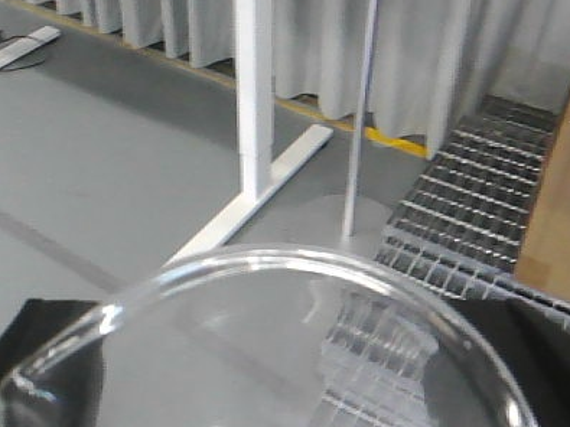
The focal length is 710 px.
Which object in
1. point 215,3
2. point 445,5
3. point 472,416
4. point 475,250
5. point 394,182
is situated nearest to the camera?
point 472,416

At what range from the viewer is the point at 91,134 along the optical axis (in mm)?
1967

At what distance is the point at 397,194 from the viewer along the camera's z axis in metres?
1.792

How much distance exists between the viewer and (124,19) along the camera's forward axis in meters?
2.209

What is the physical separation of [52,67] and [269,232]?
101.7cm

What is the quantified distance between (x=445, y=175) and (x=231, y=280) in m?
1.478

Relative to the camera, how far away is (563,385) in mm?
99

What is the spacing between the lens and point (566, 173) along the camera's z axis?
1.125m

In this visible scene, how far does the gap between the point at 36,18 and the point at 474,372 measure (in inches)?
102.07

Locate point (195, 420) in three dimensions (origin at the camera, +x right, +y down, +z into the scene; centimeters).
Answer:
(-1.9, 4.3, 15.1)

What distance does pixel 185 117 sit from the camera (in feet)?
6.696

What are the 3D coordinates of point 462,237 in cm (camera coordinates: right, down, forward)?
(34.5, 4.6, 140.8)

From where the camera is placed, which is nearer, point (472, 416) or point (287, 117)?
point (472, 416)

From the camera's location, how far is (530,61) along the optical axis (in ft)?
5.876

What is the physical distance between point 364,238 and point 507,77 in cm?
59.8

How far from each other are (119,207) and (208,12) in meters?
0.675

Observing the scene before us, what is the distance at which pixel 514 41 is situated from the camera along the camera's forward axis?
1.767 metres

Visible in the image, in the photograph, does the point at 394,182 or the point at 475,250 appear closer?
the point at 475,250

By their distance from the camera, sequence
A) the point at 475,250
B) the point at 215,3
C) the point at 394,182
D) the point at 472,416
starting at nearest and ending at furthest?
1. the point at 472,416
2. the point at 475,250
3. the point at 394,182
4. the point at 215,3

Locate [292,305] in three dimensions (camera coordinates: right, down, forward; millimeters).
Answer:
(1, 17, 135)

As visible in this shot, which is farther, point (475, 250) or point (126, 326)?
point (475, 250)

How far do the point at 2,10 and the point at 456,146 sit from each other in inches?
68.17

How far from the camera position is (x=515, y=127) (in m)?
1.726
